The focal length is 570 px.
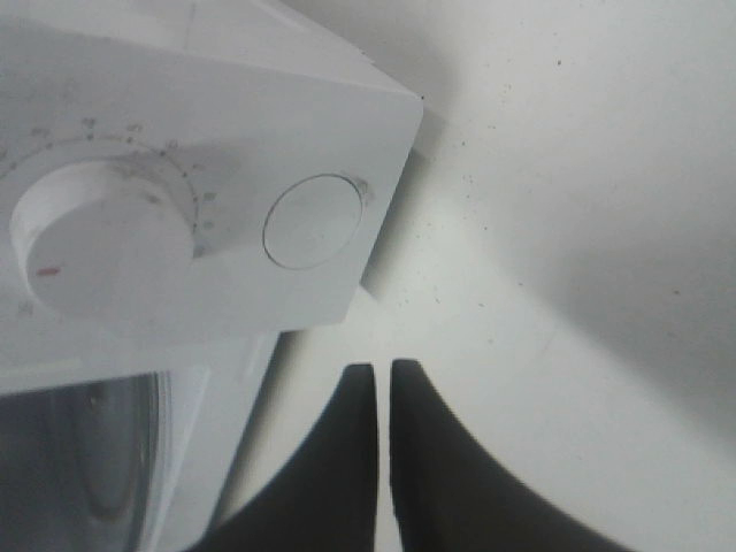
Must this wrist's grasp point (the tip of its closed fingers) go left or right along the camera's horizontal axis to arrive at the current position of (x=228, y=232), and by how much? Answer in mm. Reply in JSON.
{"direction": "left", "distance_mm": 40}

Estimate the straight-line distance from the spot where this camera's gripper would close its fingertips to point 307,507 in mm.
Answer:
53

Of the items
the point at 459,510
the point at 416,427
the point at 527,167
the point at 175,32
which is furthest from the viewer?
the point at 527,167

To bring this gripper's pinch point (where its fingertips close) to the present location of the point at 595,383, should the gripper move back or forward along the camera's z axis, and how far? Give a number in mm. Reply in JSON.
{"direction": "forward", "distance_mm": 33}

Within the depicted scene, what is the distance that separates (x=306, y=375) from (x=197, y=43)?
159 mm

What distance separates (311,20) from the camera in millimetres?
259

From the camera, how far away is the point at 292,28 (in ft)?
0.719

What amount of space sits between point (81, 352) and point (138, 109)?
0.242ft

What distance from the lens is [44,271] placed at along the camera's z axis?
12.7 cm

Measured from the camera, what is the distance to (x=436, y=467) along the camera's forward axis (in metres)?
0.080

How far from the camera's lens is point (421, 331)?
205 millimetres

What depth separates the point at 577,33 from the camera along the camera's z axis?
16.0cm

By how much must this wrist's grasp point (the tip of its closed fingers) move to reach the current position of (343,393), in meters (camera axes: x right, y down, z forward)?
(-0.005, -0.007, -0.019)

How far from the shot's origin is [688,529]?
13.4 cm

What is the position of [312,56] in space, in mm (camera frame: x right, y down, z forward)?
(-18, -62, 180)

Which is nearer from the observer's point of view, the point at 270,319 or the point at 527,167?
the point at 527,167

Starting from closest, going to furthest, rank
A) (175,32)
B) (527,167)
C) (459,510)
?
(459,510)
(175,32)
(527,167)

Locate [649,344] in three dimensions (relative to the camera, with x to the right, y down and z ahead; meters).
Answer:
(0.069, 0.022, 0.143)

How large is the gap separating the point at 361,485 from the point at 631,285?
100 millimetres

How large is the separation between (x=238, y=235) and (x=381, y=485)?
96 mm

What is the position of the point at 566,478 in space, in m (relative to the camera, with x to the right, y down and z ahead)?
(0.054, 0.062, 0.159)

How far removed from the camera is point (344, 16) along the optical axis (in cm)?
24.5

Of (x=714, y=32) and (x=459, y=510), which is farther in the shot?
(x=714, y=32)

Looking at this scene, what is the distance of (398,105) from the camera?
175mm

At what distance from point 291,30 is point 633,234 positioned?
0.456ft

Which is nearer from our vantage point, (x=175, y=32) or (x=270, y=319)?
(x=175, y=32)

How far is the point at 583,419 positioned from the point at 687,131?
7.8cm
